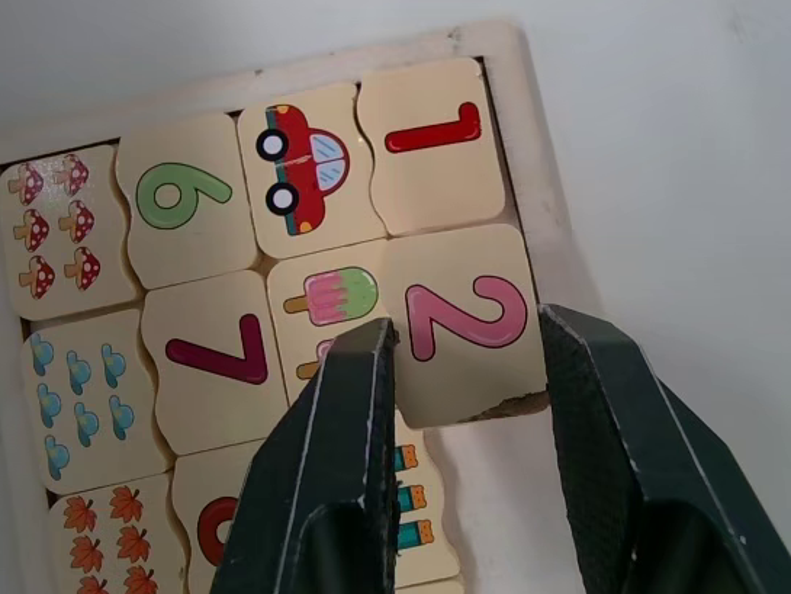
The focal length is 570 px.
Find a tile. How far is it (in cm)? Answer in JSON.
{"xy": [179, 169], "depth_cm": 12.3}
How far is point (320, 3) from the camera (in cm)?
12.6
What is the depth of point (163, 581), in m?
0.119
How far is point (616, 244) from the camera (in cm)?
12.0
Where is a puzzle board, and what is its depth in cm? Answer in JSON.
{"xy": [275, 193], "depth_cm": 12.1}
